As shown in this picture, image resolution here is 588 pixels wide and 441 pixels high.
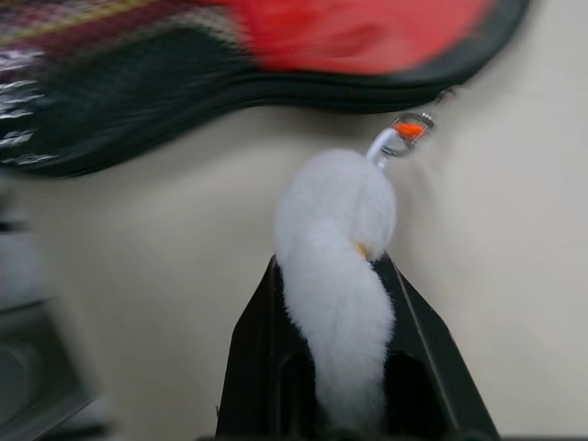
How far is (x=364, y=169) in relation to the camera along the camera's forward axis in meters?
0.08

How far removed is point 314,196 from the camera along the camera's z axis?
0.07 meters

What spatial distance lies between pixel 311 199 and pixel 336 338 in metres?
0.03

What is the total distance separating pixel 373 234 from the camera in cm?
7.2

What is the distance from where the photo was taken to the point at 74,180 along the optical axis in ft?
0.49

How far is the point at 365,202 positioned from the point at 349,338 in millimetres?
28

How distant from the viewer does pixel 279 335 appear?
60mm

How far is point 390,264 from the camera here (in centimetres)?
7.1

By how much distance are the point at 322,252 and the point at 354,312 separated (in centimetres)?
1.2

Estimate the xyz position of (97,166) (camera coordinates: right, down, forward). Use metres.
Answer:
(-0.080, -0.022, 0.151)

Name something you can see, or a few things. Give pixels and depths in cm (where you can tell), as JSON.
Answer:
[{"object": "orange tag", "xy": [409, 129]}, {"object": "white fluffy tassel", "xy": [335, 239], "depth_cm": 6.7}]

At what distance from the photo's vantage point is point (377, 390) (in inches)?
2.23

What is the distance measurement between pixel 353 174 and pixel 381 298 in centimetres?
2.7

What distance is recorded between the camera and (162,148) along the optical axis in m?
0.16

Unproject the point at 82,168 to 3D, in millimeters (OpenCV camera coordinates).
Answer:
(-85, -21, 148)
